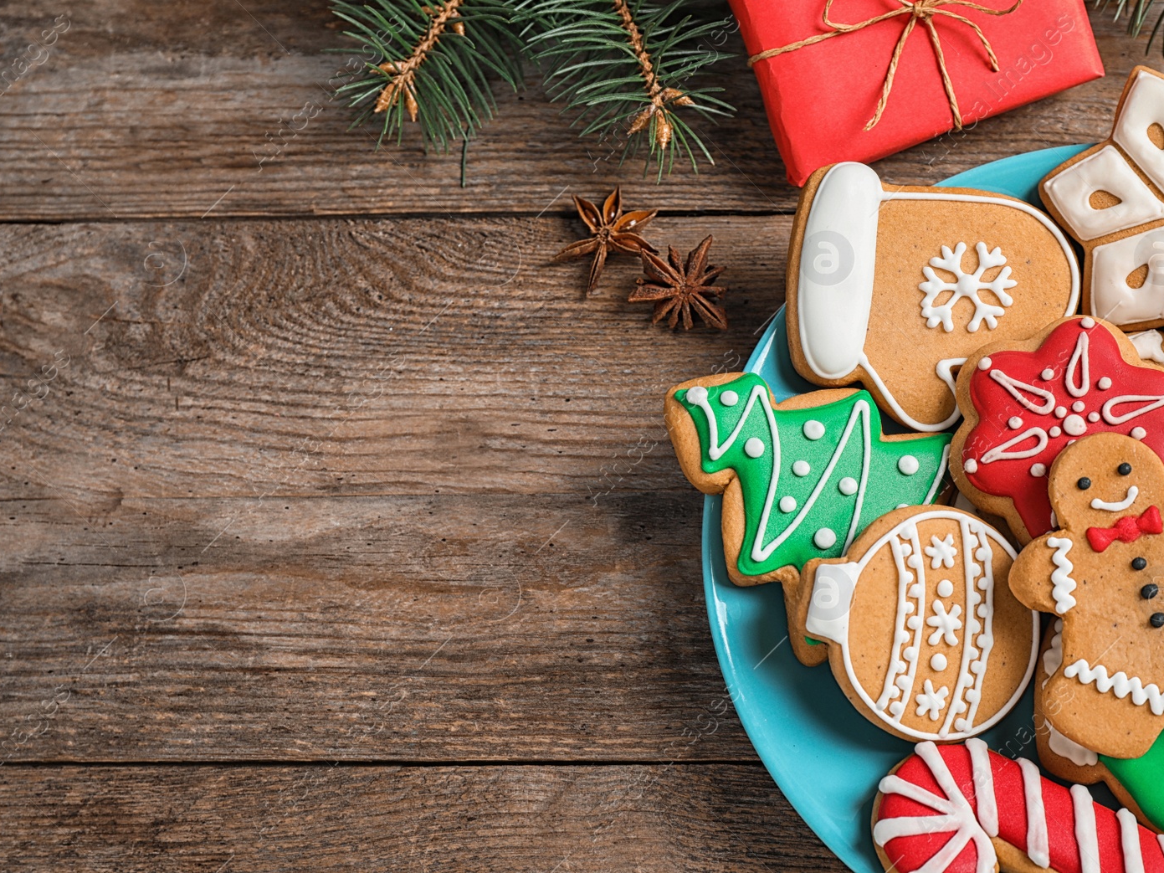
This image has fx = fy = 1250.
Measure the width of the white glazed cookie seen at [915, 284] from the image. ~6.8 cm
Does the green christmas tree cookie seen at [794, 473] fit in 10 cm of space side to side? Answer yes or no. yes
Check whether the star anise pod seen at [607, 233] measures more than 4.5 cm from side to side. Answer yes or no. no
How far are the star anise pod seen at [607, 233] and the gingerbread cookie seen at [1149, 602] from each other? ~19.4 cm
